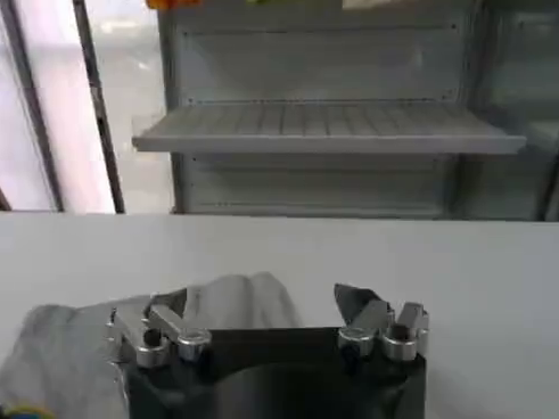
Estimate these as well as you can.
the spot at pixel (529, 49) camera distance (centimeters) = 88
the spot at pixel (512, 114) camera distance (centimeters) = 94
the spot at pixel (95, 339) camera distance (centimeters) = 23
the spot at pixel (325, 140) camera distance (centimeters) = 88
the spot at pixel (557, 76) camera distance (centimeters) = 78
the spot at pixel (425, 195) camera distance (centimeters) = 129
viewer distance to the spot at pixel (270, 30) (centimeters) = 113
